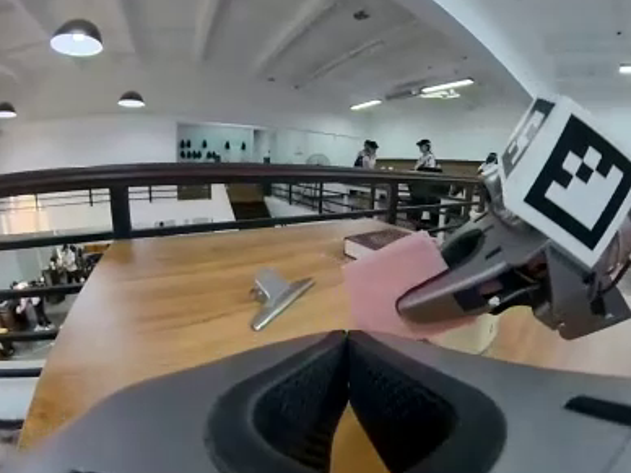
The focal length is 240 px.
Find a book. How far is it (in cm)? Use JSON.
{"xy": [360, 244], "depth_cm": 59.7}
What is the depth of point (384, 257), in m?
0.198
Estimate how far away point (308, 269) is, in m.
0.532
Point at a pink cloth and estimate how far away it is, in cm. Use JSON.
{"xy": [378, 278], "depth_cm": 20.1}
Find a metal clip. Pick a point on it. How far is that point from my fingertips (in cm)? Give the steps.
Where the fingertips would meet: pixel (363, 325), depth: about 11.0 cm
Metal clip: pixel (270, 290), depth: about 38.2 cm
Ahead = object depth - fingertip depth = 38.2 - 11.0 = 27.2 cm
Right of the fingertips: about -13.2 cm
Down from the fingertips: about 7.3 cm
Distance = sqrt(ahead^2 + right^2 + down^2) = sqrt(27.2^2 + (-13.2)^2 + 7.3^2) = 31.1 cm
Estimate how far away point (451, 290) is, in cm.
15.4
